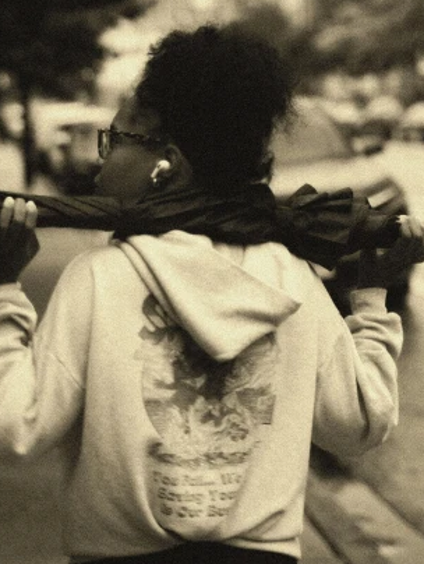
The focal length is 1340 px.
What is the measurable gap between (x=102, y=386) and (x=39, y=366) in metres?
0.11

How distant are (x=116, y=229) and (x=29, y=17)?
7673 mm

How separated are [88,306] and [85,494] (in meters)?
0.31

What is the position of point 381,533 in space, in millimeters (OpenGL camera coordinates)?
(750, -1116, -6007)

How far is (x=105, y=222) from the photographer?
214 cm

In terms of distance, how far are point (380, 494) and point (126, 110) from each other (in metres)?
4.91

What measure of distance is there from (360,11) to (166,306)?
64164 millimetres

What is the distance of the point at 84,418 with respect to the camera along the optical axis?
210 centimetres

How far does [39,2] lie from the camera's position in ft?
29.7

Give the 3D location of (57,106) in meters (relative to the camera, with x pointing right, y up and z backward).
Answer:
(-4.50, 5.12, -38.97)

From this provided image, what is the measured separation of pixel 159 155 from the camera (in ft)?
7.24

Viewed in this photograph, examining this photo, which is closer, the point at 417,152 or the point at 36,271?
the point at 36,271

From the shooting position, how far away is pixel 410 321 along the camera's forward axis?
1149 cm

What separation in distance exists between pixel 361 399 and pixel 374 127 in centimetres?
4891

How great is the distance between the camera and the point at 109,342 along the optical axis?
2054mm

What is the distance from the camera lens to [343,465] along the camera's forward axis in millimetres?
7415

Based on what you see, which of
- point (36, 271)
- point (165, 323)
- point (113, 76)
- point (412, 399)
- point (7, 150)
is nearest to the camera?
point (165, 323)

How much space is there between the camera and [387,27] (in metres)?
61.1

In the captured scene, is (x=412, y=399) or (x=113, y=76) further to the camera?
(x=113, y=76)

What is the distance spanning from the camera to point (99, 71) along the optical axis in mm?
14807

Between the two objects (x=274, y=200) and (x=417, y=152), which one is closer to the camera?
(x=274, y=200)

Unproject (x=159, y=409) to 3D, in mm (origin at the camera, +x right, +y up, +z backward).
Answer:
(-81, -198, -2081)

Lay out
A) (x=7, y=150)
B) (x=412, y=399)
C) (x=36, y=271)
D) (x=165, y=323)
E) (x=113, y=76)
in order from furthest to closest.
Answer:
(x=7, y=150), (x=113, y=76), (x=36, y=271), (x=412, y=399), (x=165, y=323)
